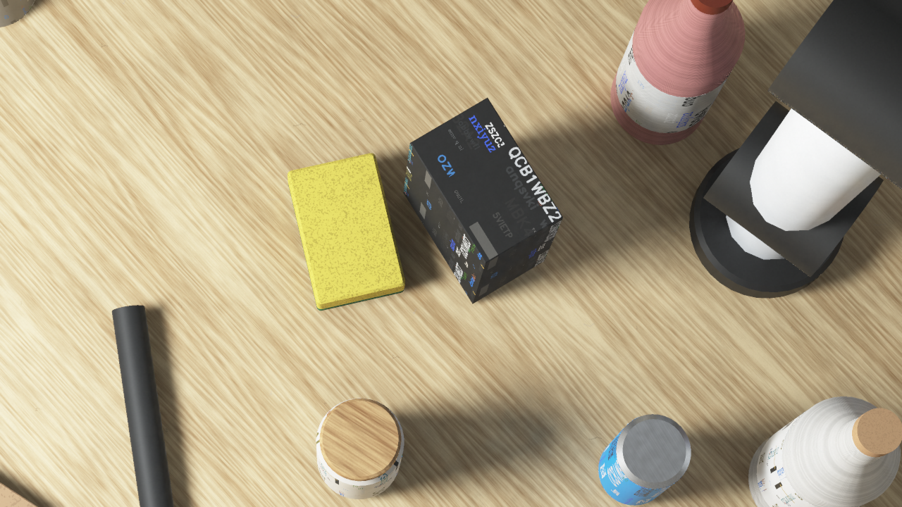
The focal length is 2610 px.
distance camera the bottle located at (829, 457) The bottle located at (829, 457) is at a depth of 6 feet.
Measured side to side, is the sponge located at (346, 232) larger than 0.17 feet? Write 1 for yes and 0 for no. 1
